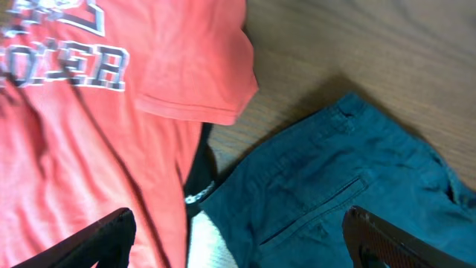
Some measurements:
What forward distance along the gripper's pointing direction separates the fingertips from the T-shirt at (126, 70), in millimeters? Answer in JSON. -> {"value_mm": 206}
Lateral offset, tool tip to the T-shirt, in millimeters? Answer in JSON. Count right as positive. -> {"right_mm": -129}
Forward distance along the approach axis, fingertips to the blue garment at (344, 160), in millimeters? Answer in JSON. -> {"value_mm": 154}
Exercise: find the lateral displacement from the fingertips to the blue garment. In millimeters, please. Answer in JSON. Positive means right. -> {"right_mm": 115}
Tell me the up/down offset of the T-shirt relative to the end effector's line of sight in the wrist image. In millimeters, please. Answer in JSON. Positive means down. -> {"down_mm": -17}
